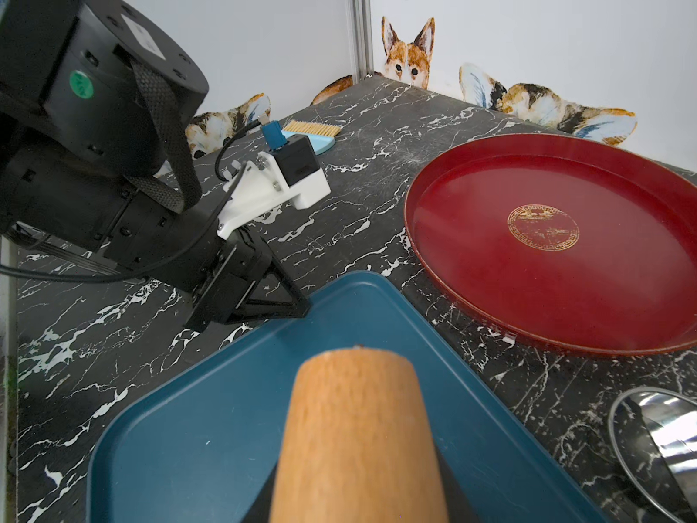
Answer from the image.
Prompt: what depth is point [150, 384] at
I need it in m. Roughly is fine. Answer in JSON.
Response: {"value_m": 0.25}

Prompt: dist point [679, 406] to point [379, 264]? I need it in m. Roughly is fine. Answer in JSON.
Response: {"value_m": 0.24}

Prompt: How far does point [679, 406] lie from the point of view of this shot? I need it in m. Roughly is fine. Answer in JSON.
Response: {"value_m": 0.19}

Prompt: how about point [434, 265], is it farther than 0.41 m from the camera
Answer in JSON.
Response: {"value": false}

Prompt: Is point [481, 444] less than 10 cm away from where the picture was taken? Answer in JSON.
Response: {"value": false}

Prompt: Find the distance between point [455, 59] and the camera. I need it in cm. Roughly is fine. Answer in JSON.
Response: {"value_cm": 55}

